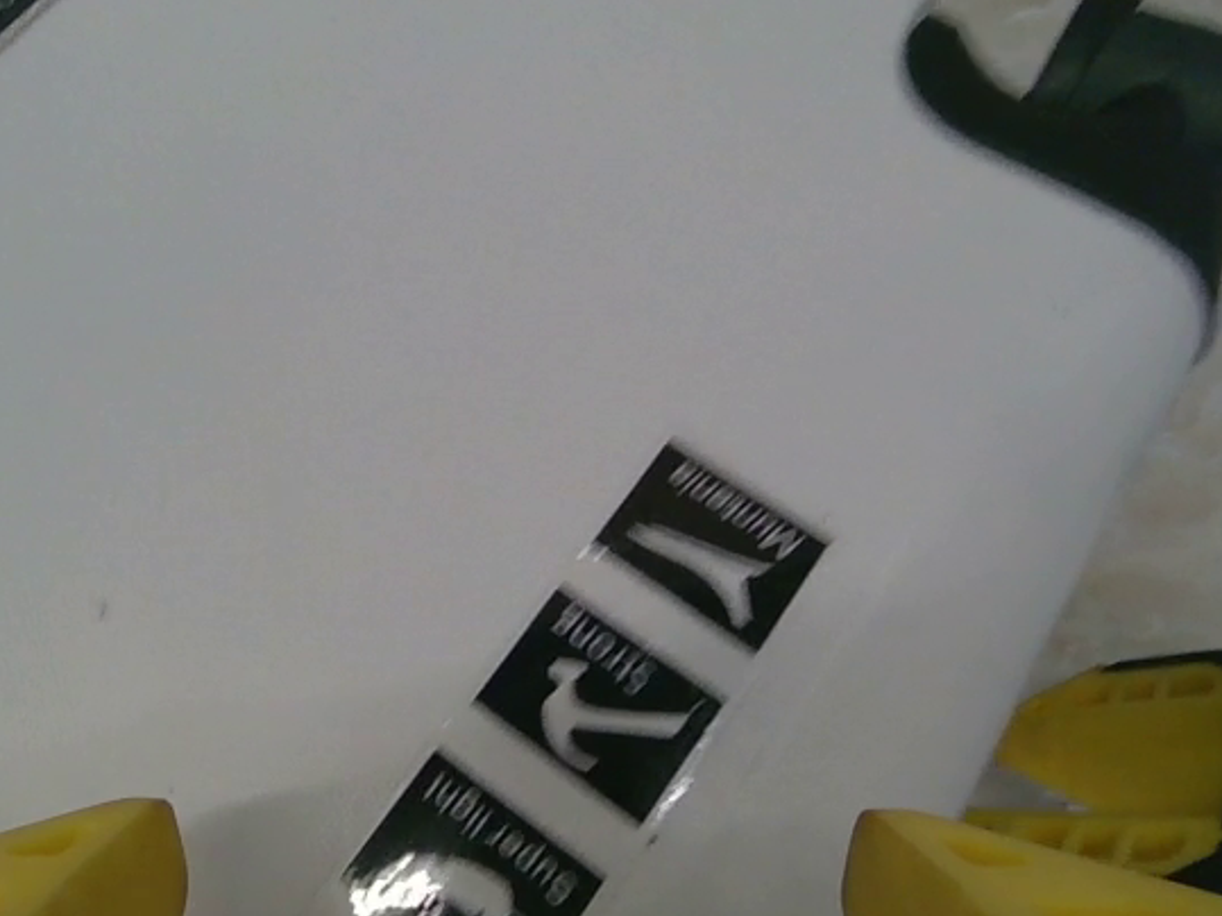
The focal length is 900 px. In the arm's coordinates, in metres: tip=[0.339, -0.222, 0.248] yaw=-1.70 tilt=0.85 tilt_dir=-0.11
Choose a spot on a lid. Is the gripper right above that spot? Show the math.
Lid: at (252, 382)
Where the gripper would land: (518, 857)
Offset right in the image ~ -0.041 m
Offset up in the image ~ 0.068 m
Image right, in the arm's axes = (cos(yaw), sin(yaw)) = (cos(-1.70), sin(-1.70)) = (-0.129, -0.992)
Image up, in the arm's axes = (-sin(yaw), cos(yaw)) = (0.992, -0.129)
Move = offset right * image right + offset up * image up = -0.041 * (-0.129, -0.992) + 0.068 * (0.992, -0.129) = (0.073, 0.032) m
New position = tip + move = (0.339, -0.222) + (0.073, 0.032) = (0.412, -0.190) m
Distance to move = sqrt(0.073**2 + 0.032**2) = 0.080 m
Lined up (within 0.02 m)? 0.080 >= 0.02, so no
